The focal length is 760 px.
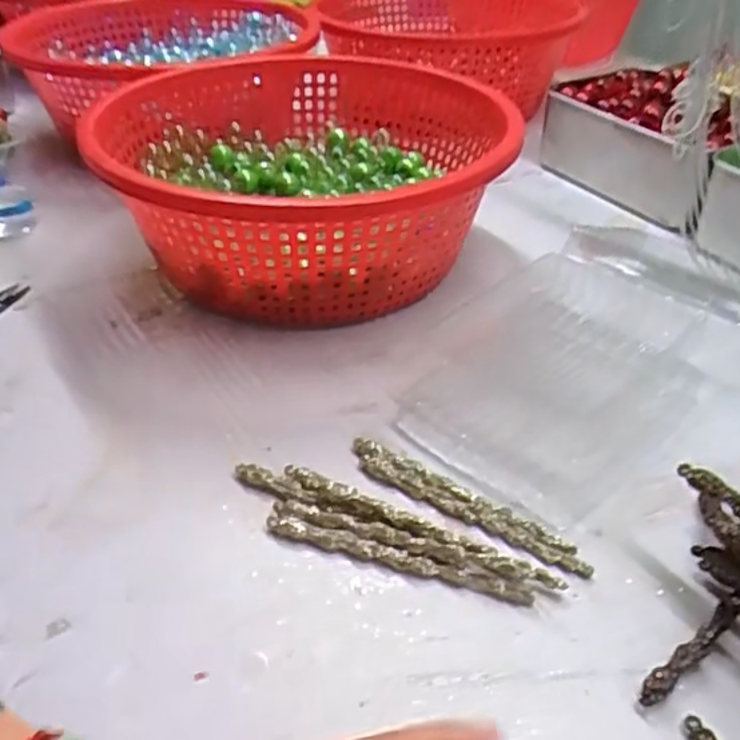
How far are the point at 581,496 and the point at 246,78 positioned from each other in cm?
54.2

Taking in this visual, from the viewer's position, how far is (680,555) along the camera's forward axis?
1.436ft

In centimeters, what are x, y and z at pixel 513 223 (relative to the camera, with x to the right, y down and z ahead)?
(15.8, -16.1, 83.7)

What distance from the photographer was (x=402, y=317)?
0.628 metres

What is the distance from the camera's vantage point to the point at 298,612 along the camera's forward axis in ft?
1.326

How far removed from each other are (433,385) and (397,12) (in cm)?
87.8

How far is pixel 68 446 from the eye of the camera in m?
0.507

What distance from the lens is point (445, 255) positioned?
24.60 inches

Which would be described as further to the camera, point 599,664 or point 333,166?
point 333,166

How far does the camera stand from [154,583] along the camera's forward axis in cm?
42.1

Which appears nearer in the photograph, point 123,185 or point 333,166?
point 123,185

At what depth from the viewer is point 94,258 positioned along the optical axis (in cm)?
72.9

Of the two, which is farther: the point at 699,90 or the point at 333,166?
the point at 333,166

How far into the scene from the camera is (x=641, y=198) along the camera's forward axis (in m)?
0.750

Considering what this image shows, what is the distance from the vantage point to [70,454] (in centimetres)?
50.0

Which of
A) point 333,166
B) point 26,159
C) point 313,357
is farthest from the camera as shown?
point 26,159

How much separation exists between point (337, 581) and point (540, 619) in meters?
0.111

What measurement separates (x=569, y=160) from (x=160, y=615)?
2.269ft

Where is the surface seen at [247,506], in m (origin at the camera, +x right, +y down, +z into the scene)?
(-0.075, 0.084, 0.468)

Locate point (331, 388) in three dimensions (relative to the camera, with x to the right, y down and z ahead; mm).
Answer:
(-28, 13, 563)

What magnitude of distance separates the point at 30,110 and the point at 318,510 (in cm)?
85.6

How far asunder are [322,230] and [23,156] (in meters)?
0.498

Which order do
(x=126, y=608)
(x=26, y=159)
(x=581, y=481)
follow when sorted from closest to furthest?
(x=126, y=608), (x=581, y=481), (x=26, y=159)
